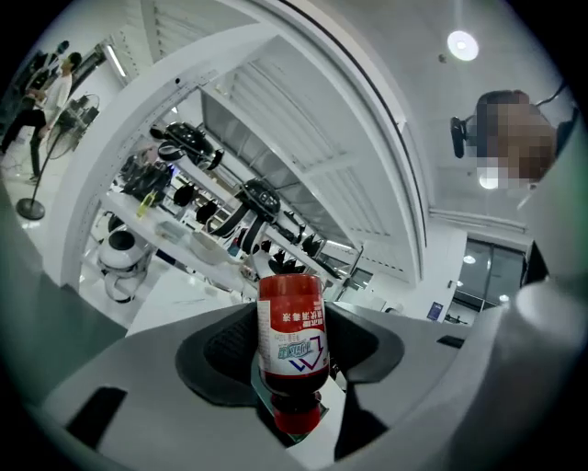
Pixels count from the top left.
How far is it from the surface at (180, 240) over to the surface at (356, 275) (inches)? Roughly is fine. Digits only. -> 192
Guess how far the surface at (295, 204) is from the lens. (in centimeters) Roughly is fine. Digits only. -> 142
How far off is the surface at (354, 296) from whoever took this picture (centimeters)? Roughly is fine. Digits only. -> 366
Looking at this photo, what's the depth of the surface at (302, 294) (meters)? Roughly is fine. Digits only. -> 0.09
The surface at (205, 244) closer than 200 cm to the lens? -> yes
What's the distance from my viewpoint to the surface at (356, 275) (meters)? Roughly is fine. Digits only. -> 4.40
